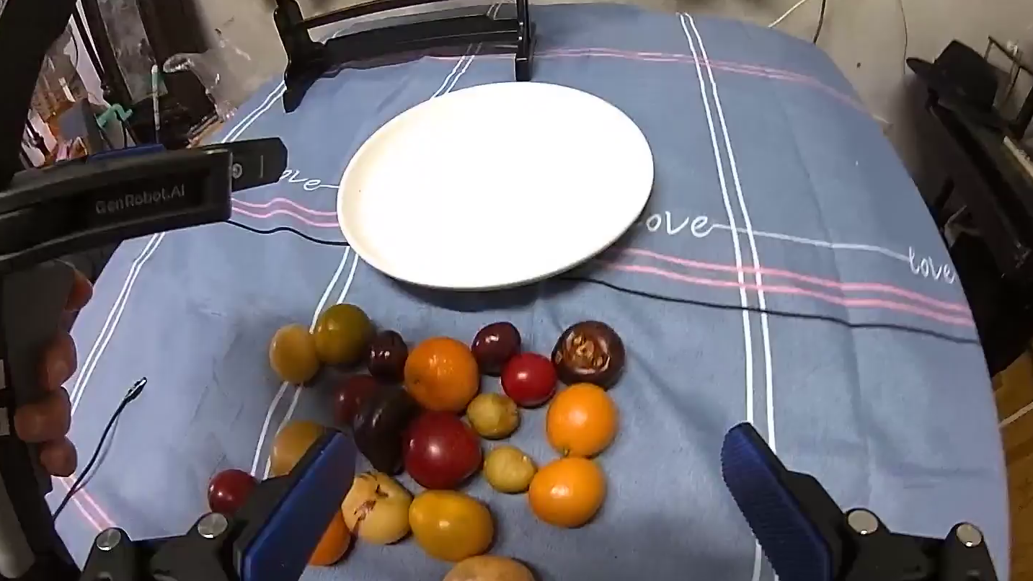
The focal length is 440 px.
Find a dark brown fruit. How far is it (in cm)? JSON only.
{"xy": [587, 354], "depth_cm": 25.1}
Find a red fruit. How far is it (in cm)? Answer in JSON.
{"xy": [443, 451], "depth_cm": 20.7}
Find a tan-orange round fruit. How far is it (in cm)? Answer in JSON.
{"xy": [439, 367], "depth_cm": 23.5}
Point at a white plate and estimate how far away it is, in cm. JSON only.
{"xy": [503, 184], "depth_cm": 35.9}
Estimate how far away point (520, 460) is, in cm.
21.8
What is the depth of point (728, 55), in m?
0.47
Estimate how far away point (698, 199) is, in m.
0.33
